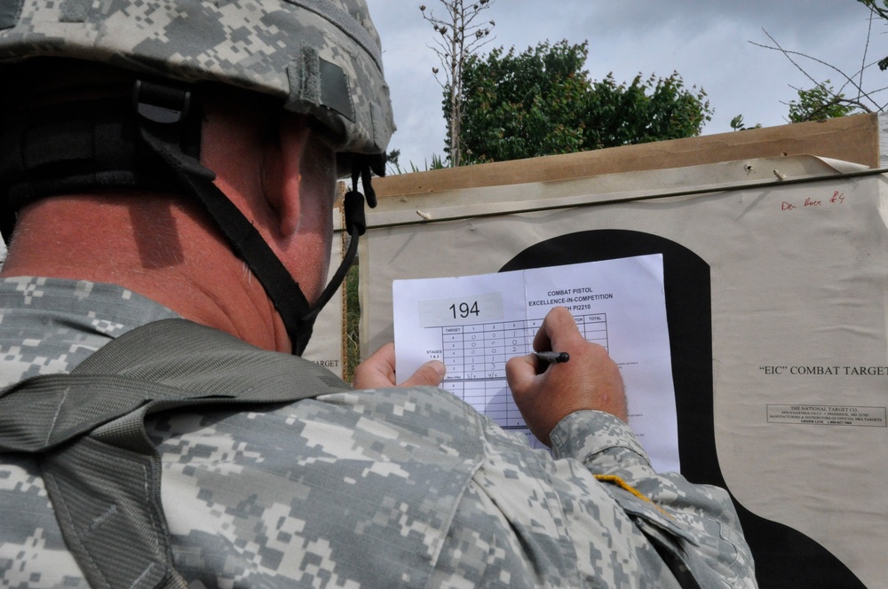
Distance of the black buckle on chin strap at (161, 102) relative to the scorecard paper at (515, 321)? Answer: 337 millimeters
Which sits closer to the camera, the scorecard paper at (515, 321) or the black buckle on chin strap at (161, 102), in this frame? Answer: the black buckle on chin strap
Seen from the camera, which is farther off, the helmet chin strap at (232, 223) or the spot at pixel (757, 467)? Answer: the spot at pixel (757, 467)
How much distance separates the camera from the spot at pixel (117, 305)? Answer: 537 millimeters
depth from camera for the spot at pixel (447, 307) Answer: 816 millimeters
Check whether the distance from the camera to the spot at pixel (322, 119) is below 300 millimeters. (Y/N) Answer: N
What is the Euclidean distance between the helmet chin strap at (232, 223) and the spot at pixel (757, 467)? Answer: 405 millimeters
